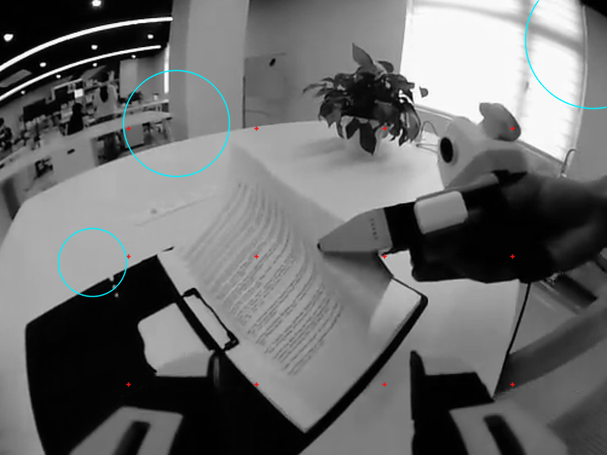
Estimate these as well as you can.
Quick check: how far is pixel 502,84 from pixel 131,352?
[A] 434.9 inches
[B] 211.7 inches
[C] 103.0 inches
[C]
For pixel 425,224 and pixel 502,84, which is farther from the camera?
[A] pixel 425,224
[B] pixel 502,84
[B]
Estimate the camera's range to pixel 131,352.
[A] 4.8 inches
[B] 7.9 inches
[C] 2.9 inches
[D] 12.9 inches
[B]
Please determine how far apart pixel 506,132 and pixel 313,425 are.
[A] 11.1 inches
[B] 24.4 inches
[A]
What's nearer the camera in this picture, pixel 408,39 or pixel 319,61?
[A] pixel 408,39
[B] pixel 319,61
[A]
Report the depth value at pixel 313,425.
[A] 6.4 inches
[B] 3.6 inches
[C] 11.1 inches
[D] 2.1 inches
[A]
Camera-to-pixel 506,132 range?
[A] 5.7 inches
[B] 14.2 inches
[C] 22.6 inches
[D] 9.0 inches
[A]
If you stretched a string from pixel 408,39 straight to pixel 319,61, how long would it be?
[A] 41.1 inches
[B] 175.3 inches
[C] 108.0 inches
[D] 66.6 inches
[A]
